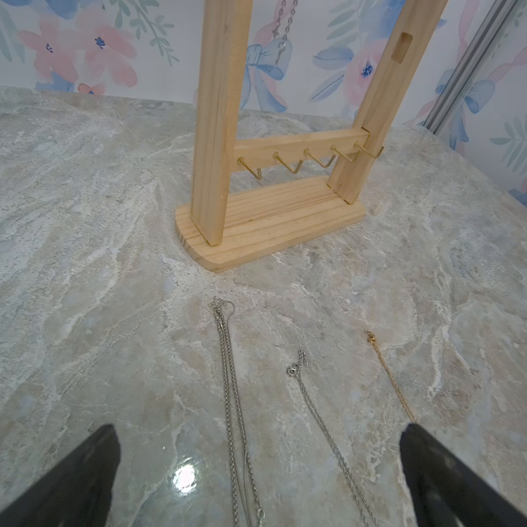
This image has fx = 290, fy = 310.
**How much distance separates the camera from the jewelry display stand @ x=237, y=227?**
312 millimetres.

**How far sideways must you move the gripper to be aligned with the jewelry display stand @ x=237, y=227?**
Left by 26 millimetres.

